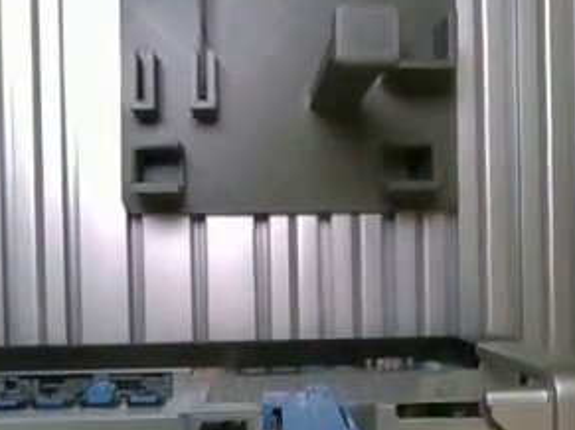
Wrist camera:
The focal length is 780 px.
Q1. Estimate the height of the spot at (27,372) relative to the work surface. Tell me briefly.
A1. Its height is 16 mm.

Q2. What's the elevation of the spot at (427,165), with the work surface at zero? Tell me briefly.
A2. Its height is 35 mm.

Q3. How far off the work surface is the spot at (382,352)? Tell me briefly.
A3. Its height is 18 mm.

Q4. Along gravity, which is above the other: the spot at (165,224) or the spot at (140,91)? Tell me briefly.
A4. The spot at (140,91) is higher.

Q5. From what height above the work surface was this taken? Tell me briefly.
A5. The camera is at 485 mm.

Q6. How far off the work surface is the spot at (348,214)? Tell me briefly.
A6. It's 0 mm up.

